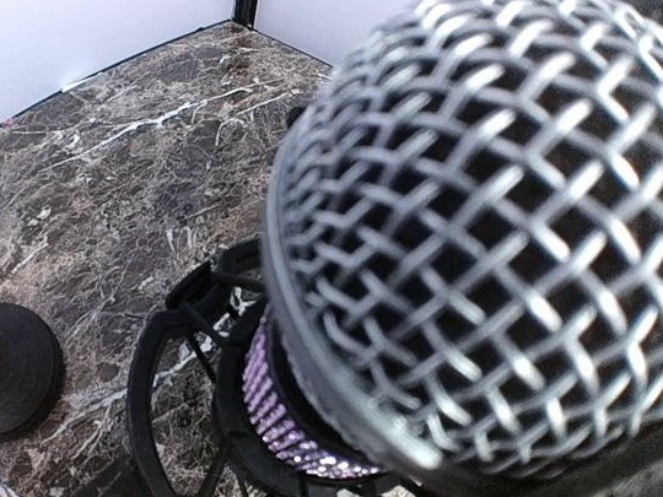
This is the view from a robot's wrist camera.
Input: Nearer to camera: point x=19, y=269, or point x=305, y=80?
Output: Going with point x=19, y=269.
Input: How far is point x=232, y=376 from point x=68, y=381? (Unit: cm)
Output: The distance is about 23.8 cm.
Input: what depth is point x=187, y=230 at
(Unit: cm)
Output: It's about 35.6 cm away.
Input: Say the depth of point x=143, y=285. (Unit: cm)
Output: Somewhere near 31.3 cm.
